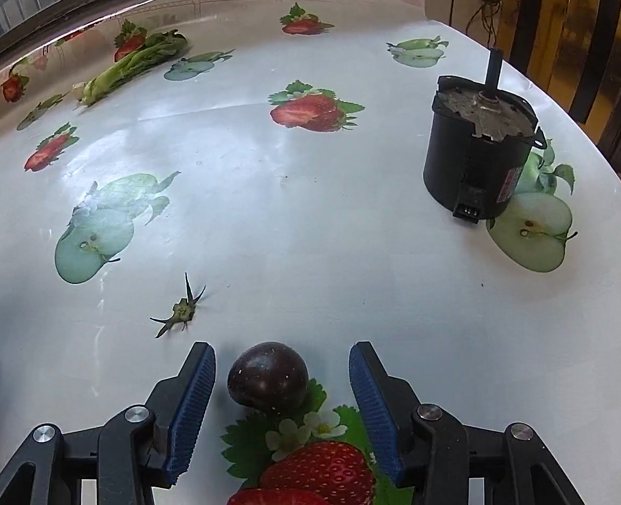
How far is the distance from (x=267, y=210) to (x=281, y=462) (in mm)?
125

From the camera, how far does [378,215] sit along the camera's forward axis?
174mm

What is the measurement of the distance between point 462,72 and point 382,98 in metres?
0.11

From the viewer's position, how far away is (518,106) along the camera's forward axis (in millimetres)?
146

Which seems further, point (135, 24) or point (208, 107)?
point (135, 24)

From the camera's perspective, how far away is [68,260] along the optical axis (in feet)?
0.53

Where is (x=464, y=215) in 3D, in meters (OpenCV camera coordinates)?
(0.082, -0.020, 0.160)

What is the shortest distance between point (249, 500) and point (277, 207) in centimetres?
14.2

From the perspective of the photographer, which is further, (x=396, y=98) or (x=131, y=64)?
(x=131, y=64)

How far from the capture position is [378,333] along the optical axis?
0.439 ft

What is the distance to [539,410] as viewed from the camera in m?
0.11

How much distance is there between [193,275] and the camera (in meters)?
0.15

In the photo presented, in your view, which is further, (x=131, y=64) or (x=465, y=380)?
(x=131, y=64)

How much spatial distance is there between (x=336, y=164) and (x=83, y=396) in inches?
7.47

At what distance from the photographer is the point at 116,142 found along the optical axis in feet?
0.77

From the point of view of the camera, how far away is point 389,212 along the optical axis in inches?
6.87

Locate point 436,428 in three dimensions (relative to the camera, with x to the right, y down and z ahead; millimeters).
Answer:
(33, 43, 70)
